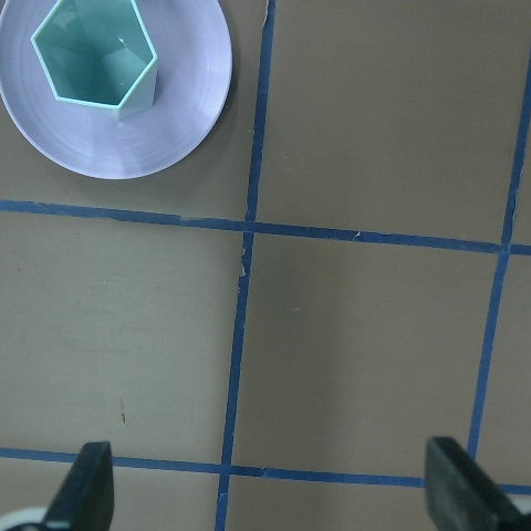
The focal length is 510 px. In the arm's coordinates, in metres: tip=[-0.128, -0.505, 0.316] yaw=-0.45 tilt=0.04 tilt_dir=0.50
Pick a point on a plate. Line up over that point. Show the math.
Plate: pixel (189, 76)
Where the gripper would land: (232, 301)
Gap right in the picture ≈ -0.035 m
Gap up in the picture ≈ 0.203 m
Picture right, in the arm's axes = (cos(yaw), sin(yaw)) = (cos(-0.45), sin(-0.45)) = (0.900, -0.435)
Picture up, in the arm's axes = (-sin(yaw), cos(yaw)) = (0.435, 0.900)
Move = gap right × picture right + gap up × picture up = -0.035 × (0.900, -0.435) + 0.203 × (0.435, 0.900) = (0.057, 0.198) m
Goal = tip + move = (-0.128, -0.505) + (0.057, 0.198) = (-0.071, -0.307) m
Distance to move = √(0.057² + 0.198²) = 0.206 m
Lined up already (within 0.02 m)? 0.206 ≥ 0.02, so no
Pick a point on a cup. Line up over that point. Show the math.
Cup: pixel (95, 56)
Where the gripper would land: (232, 301)
Gap right in the picture ≈ -0.115 m
Gap up in the picture ≈ 0.219 m
Picture right, in the arm's axes = (cos(yaw), sin(yaw)) = (cos(-0.45), sin(-0.45)) = (0.900, -0.435)
Picture up, in the arm's axes = (-sin(yaw), cos(yaw)) = (0.435, 0.900)
Move = gap right × picture right + gap up × picture up = -0.115 × (0.900, -0.435) + 0.219 × (0.435, 0.900) = (-0.008, 0.247) m
Goal = tip + move = (-0.128, -0.505) + (-0.008, 0.247) = (-0.136, -0.258) m
Distance to move = √((-0.008)² + 0.247²) = 0.247 m
Lined up already (within 0.02 m)? 0.247 ≥ 0.02, so no
